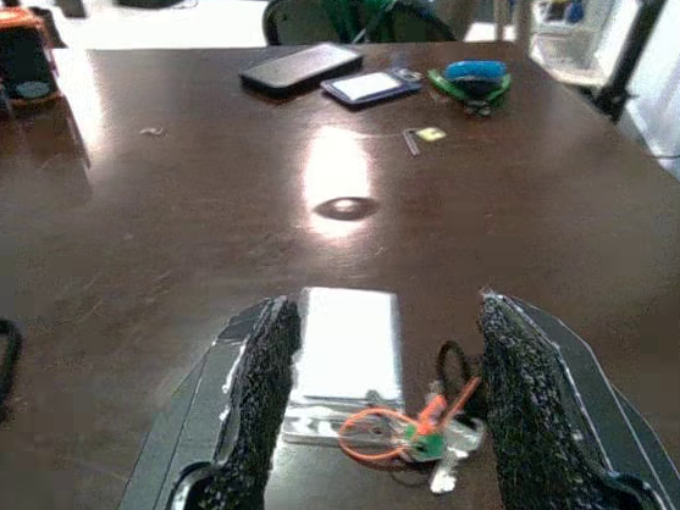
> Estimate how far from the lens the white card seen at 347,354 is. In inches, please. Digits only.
11.4
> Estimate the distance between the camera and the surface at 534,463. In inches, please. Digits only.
3.1
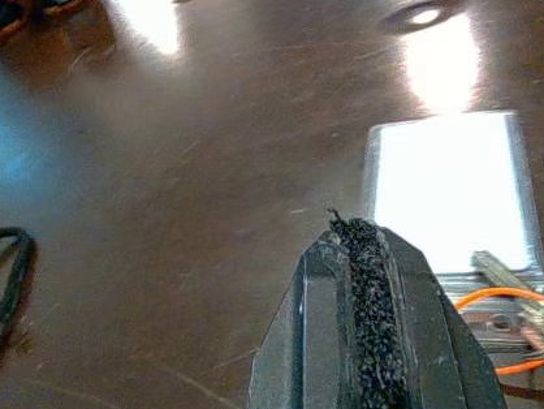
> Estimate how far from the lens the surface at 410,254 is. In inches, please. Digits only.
3.6
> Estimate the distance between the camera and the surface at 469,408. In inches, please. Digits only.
2.7
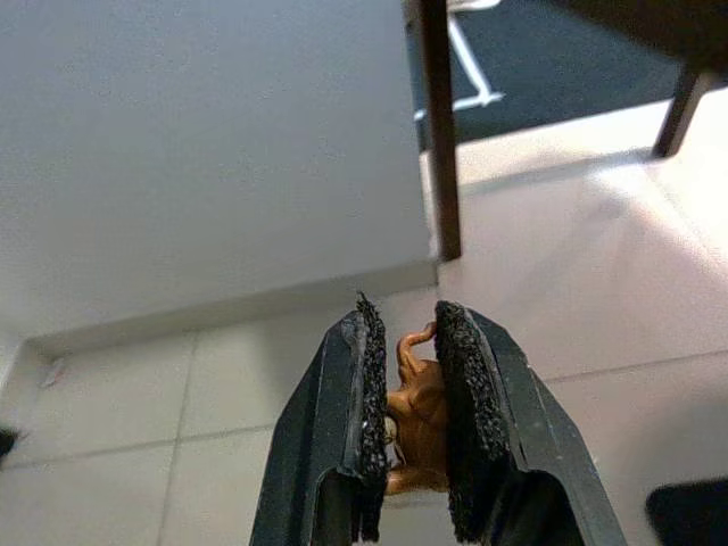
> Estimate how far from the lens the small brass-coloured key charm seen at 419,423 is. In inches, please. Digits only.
3.6
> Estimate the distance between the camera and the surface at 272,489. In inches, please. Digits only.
2.7
